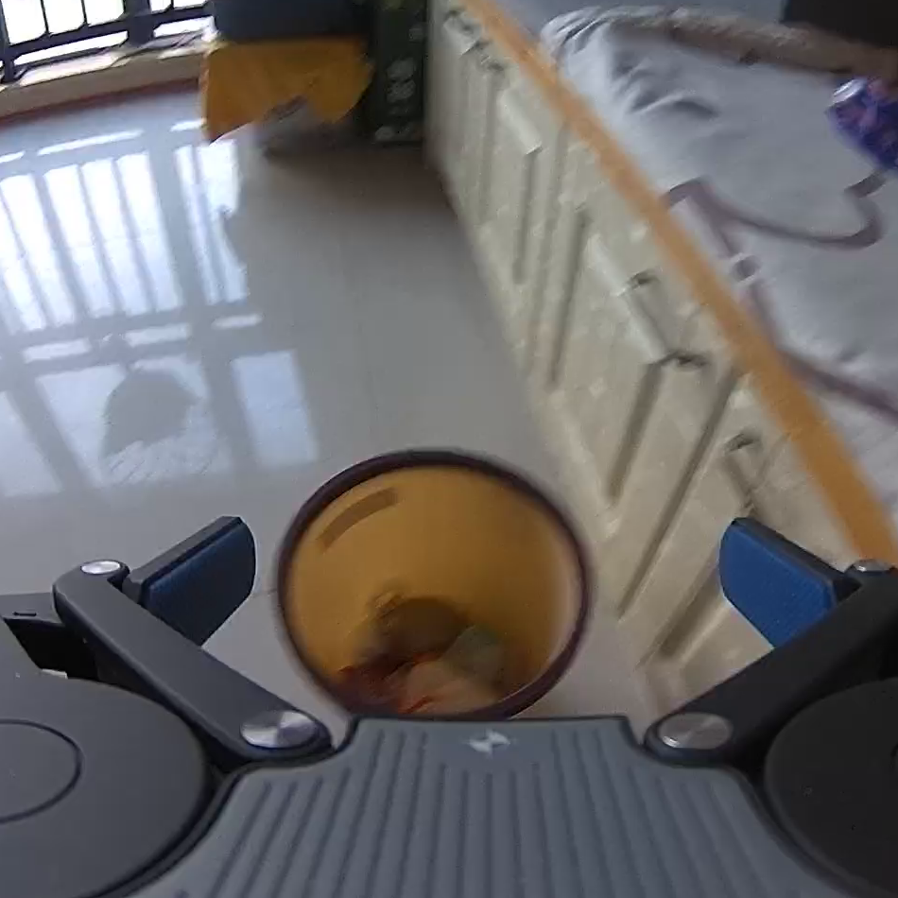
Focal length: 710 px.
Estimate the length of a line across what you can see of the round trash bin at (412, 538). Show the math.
Actual size ≈ 24.1 cm
Edge pixels: (278, 584), (588, 584)
Size in the image = 588 − 278 = 310 px
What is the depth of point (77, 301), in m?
1.12
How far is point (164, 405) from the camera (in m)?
0.96
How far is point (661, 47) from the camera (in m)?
0.55
